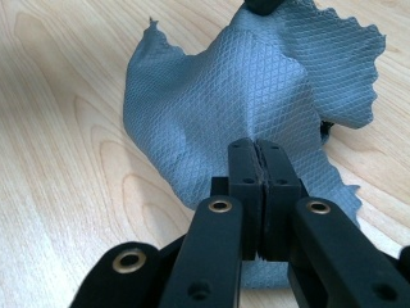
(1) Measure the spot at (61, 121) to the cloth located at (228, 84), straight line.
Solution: The distance is about 0.128m.
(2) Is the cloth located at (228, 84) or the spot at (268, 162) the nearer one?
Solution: That's the spot at (268, 162).
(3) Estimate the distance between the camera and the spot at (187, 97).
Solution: Estimated at 0.115m.
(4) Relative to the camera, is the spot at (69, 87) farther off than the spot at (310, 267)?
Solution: yep
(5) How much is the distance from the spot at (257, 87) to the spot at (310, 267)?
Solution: About 0.064m, straight-line.
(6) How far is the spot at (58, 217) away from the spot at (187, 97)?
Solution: I get 0.095m.
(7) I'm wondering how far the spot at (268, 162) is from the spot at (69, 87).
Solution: Estimated: 0.170m.
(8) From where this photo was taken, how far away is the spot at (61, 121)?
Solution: Approximately 0.186m.
